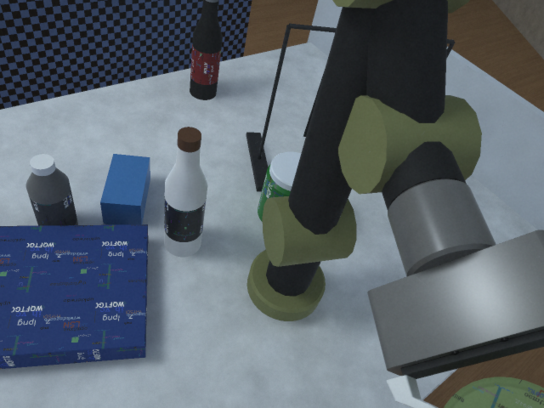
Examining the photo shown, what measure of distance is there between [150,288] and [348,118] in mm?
407

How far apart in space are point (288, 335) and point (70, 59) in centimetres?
98.1

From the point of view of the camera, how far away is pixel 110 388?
1.876 feet

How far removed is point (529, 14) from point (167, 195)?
3559 mm

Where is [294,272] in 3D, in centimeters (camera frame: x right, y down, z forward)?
(3.1, 9.5, 62.0)

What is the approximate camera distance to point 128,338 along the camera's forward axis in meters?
0.578

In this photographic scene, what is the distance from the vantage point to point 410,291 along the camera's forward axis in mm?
351

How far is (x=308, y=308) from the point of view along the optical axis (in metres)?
0.664

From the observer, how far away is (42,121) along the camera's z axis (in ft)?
2.820

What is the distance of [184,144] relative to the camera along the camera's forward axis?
56.2cm

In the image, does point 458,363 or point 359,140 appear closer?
point 458,363

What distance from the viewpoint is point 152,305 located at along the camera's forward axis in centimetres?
65.6

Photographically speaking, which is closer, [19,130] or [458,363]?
[458,363]

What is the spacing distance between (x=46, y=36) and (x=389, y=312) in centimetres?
113.9

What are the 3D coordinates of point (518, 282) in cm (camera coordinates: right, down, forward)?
(17.0, 5.4, 30.9)

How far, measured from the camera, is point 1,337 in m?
0.550

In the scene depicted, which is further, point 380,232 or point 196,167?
point 380,232
